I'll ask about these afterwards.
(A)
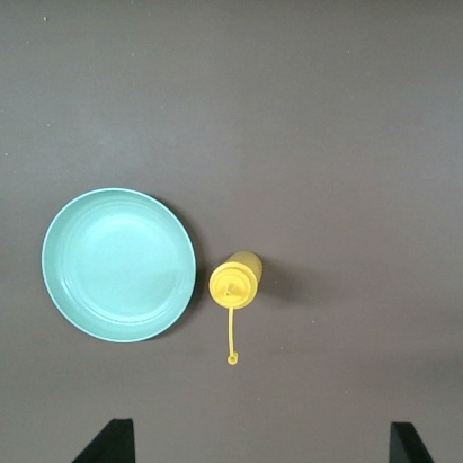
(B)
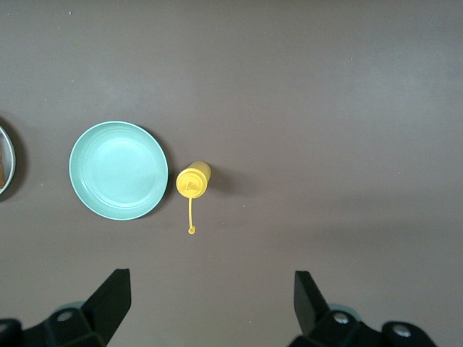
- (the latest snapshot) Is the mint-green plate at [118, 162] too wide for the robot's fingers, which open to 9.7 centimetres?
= yes
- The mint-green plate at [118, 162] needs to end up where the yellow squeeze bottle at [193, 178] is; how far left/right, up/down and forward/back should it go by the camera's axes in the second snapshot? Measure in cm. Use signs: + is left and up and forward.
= -17.5, -3.0, -14.8
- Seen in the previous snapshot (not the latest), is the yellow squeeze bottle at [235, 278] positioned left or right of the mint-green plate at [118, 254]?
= right
